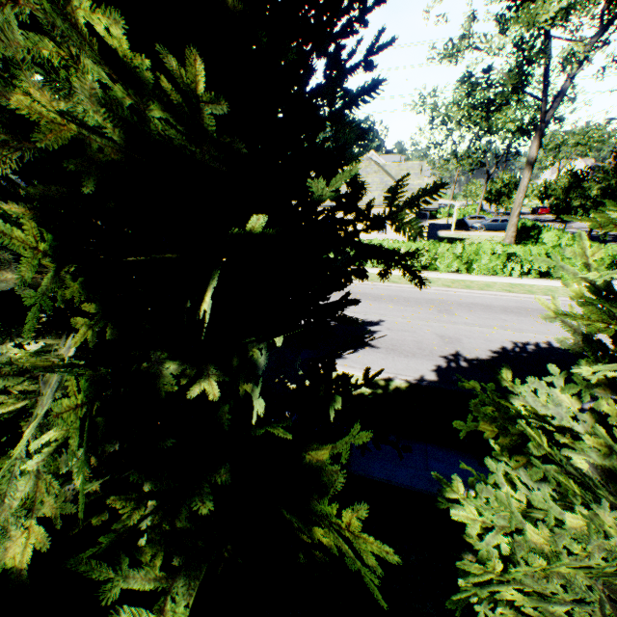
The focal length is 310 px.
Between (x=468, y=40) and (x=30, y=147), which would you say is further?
(x=468, y=40)

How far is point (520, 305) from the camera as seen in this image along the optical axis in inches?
524

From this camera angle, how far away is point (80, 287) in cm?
164

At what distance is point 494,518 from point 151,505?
278 centimetres

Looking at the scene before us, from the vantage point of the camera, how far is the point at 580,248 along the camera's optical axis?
2701 millimetres

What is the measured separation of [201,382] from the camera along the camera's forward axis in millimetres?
2041

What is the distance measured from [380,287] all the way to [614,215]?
18024 mm

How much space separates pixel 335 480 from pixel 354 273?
135 centimetres

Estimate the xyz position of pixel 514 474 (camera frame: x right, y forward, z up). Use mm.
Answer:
(2309, 3461, -1866)

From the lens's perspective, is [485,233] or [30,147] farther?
[485,233]

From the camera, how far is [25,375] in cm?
203

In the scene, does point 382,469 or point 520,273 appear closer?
point 382,469

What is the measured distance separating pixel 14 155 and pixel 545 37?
25669mm

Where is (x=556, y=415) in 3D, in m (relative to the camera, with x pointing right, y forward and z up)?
(2.40, 2.99, -1.04)

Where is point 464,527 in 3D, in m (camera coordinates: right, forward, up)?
(2.18, 4.32, -3.07)

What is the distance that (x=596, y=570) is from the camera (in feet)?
6.68

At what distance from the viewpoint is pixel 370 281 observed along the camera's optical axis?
16500 millimetres

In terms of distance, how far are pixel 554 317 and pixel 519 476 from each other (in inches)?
91.9

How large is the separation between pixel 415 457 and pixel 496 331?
23.7 feet

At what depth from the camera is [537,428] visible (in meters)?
2.80

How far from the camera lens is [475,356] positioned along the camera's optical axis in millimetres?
9250

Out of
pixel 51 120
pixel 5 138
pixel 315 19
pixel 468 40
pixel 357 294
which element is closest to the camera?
pixel 51 120

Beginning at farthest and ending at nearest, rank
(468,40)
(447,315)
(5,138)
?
1. (468,40)
2. (447,315)
3. (5,138)
